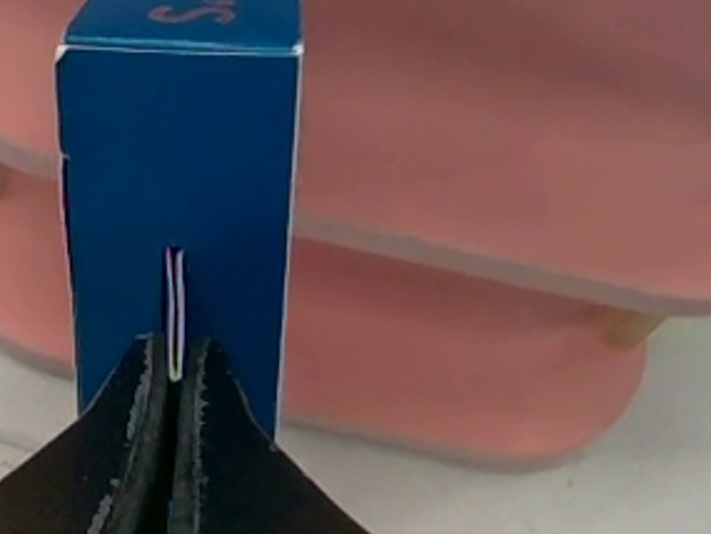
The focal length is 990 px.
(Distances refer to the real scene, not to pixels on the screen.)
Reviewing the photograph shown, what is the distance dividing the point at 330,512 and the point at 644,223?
32.5 centimetres

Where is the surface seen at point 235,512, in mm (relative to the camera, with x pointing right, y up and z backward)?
(-10, -21, -82)

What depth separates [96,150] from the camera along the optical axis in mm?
141

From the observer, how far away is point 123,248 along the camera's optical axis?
0.488 ft

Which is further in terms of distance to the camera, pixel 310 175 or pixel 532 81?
pixel 532 81

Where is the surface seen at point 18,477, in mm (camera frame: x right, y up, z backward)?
(-31, -20, -89)

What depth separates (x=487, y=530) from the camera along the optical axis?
514mm

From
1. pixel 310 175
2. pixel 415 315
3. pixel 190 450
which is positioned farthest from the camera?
pixel 415 315

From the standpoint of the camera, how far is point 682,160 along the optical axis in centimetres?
41.0

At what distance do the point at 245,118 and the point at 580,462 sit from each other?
1.492ft

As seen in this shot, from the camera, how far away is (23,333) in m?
0.475

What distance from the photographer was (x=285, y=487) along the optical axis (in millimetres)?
88

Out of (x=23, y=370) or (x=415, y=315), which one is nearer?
(x=23, y=370)

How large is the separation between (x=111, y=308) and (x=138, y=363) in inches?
1.23

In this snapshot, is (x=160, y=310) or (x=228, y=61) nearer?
(x=228, y=61)

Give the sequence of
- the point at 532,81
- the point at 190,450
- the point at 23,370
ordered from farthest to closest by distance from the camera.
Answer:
1. the point at 23,370
2. the point at 532,81
3. the point at 190,450

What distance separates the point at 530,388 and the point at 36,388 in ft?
0.848

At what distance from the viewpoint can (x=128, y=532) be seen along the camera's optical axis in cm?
7.7

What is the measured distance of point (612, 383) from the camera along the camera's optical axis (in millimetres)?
548

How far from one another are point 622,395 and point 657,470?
50 millimetres

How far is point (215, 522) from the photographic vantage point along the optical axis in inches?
3.11

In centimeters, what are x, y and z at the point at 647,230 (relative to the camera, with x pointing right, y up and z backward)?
(10.9, 1.4, -38.7)
